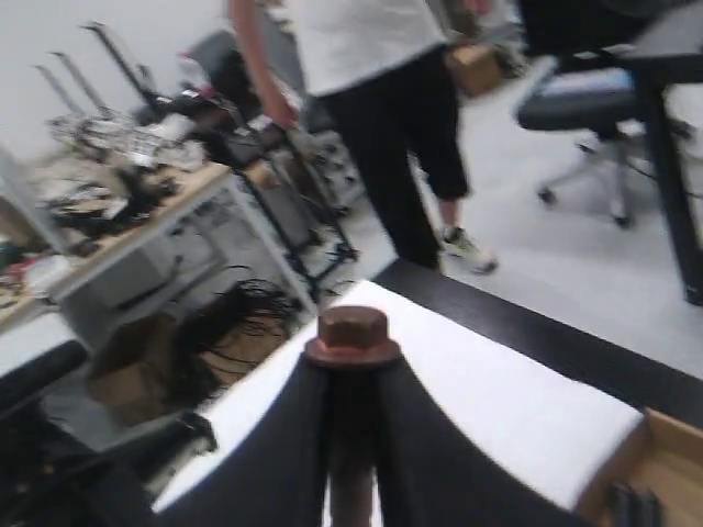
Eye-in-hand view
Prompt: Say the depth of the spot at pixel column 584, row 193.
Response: 208.4 cm

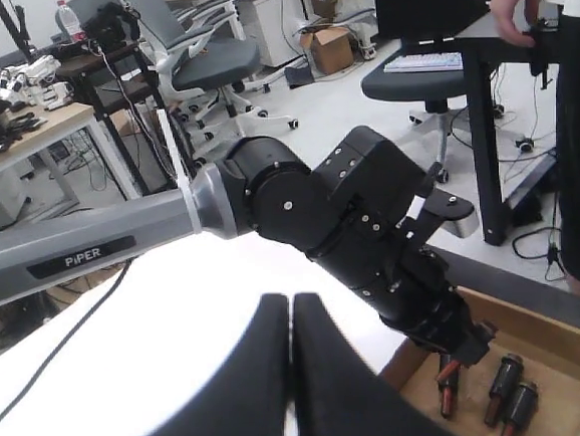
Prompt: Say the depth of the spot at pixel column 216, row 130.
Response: 290.5 cm

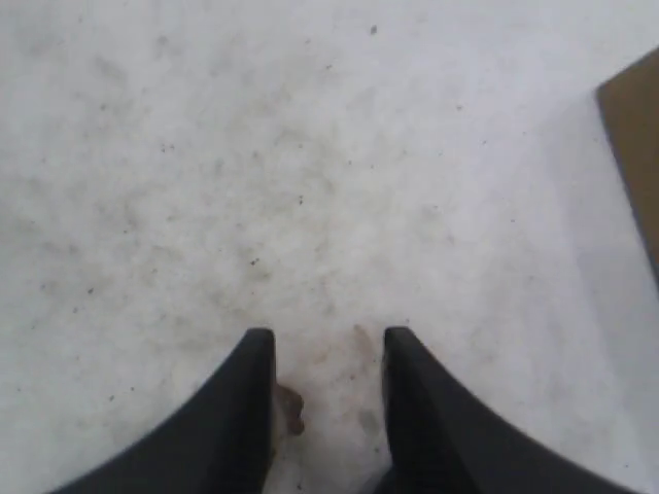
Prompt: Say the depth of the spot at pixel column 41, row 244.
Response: 15.9 cm

